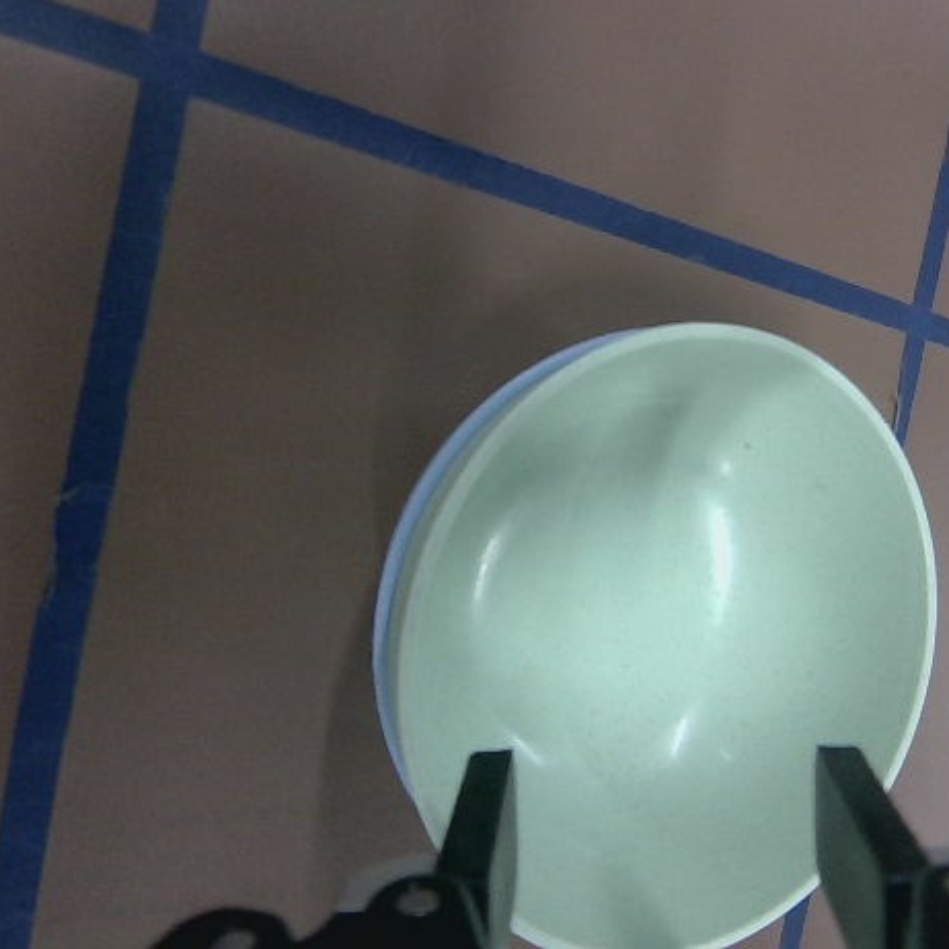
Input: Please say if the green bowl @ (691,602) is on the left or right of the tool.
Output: right
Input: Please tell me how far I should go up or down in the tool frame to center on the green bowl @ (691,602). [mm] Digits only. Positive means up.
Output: 3
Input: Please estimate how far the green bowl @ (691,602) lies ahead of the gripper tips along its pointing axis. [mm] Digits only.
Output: 117
